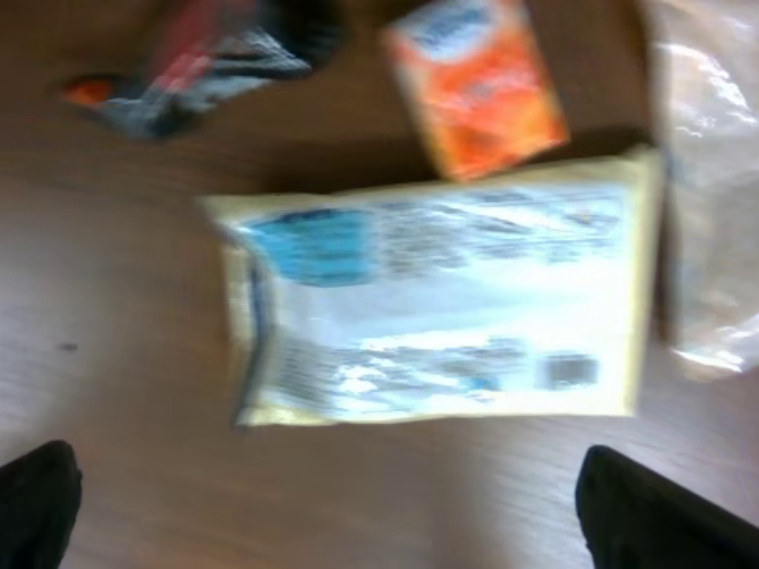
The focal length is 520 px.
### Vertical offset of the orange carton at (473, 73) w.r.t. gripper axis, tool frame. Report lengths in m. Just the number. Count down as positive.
-0.062

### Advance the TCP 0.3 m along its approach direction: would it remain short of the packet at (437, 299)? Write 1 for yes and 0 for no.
0

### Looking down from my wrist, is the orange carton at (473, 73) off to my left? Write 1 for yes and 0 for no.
0

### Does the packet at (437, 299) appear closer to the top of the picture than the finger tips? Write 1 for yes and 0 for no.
1

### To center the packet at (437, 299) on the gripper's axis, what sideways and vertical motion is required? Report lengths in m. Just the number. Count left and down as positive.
[-0.053, 0.039]

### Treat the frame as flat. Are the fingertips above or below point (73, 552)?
above

